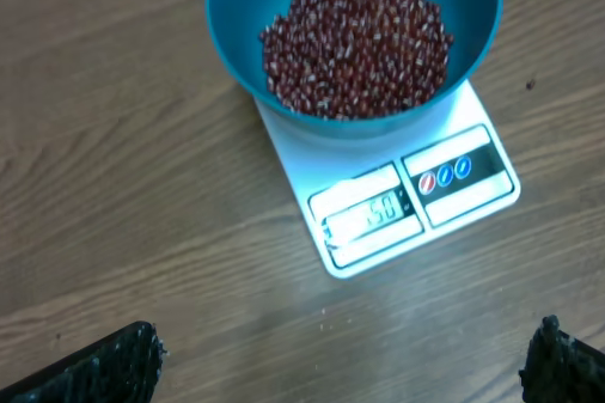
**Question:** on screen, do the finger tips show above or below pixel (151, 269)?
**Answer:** The finger tips appear below pixel (151, 269) in the image.

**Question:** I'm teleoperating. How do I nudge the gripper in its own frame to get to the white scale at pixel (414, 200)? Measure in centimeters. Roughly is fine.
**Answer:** The gripper should go 5 cm right, 4 cm down and 18 cm forward.

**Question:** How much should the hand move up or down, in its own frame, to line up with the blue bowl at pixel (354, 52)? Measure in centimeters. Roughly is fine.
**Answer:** The up/down offset of the blue bowl at pixel (354, 52) from the tool axis, in the gripper frame, is 5 cm up.

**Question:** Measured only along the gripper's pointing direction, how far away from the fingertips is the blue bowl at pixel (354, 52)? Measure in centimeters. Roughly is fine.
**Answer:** 21 cm forward.

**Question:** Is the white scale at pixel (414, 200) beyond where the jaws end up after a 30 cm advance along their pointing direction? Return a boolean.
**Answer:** false

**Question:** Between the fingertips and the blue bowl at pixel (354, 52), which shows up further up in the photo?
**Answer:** The blue bowl at pixel (354, 52) is further up in the photo.

